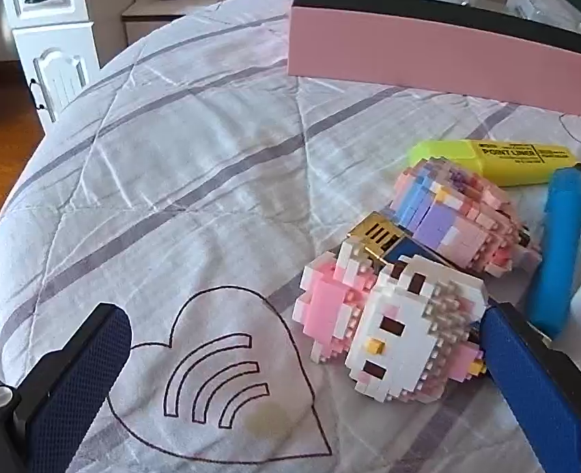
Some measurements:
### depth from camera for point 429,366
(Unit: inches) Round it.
I'd say 4 inches.

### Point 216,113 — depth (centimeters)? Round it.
Around 21 centimeters.

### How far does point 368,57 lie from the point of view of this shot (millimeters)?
Around 234 millimeters.

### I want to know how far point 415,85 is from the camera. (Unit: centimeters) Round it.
I'd say 24 centimeters.

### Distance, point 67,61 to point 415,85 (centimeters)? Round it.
roughly 107 centimeters

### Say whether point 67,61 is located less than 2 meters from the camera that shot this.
Yes

